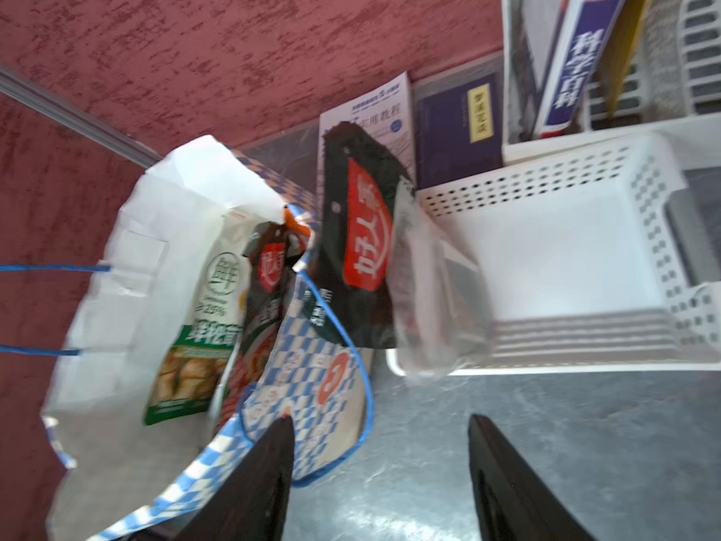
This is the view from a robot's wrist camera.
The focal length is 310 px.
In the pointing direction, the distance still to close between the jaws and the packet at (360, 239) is 0.16 meters.
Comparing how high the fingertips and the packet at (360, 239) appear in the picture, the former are lower.
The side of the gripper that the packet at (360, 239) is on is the left.
